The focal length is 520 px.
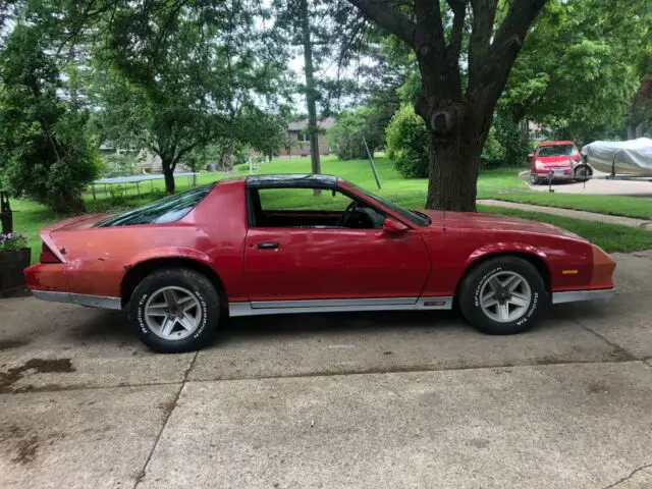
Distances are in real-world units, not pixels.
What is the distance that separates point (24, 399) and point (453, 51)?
6.77 metres

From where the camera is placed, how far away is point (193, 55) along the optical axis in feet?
44.4

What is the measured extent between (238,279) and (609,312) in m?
3.55

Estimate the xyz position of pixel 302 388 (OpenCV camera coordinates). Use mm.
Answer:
(-162, 974, 3523)

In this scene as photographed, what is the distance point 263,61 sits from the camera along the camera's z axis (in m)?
11.8

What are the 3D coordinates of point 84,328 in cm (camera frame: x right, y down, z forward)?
(-229, 79, 493)

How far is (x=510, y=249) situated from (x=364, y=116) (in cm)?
3823

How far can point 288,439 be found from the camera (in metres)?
2.91

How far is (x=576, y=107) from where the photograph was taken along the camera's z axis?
3069 centimetres

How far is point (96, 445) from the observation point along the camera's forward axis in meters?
2.90

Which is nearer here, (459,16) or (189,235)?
(189,235)

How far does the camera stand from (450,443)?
283cm

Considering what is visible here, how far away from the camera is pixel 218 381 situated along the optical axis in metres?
3.68

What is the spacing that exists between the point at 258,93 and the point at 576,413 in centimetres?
1794

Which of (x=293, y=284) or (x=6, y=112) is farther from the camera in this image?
(x=6, y=112)

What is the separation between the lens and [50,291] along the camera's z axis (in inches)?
168

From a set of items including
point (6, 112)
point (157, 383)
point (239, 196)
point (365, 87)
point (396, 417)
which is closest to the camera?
point (396, 417)

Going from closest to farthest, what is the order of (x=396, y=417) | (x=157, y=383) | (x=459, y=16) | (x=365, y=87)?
(x=396, y=417), (x=157, y=383), (x=459, y=16), (x=365, y=87)

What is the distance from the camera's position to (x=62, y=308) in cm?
565

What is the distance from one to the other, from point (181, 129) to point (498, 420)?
18.6 meters

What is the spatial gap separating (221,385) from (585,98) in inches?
1227

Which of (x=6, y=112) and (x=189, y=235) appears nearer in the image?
(x=189, y=235)

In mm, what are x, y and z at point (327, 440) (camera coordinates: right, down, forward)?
(8, 1084, 2885)
